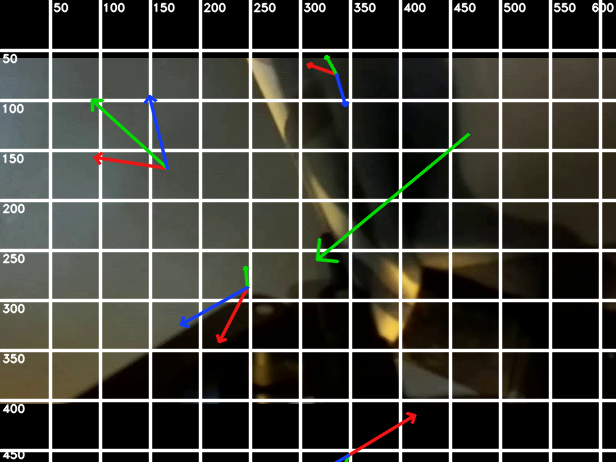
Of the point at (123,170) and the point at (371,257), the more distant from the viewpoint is the point at (123,170).
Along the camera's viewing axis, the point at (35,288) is 1.35 metres out.
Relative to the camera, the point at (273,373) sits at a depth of 0.12 metres.
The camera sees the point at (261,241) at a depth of 1.51 metres.
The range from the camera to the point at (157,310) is 1.44 metres.
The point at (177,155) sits 1.45 metres from the camera.
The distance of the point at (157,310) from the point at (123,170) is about 0.37 metres.
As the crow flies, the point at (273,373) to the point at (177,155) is 1.38 metres.
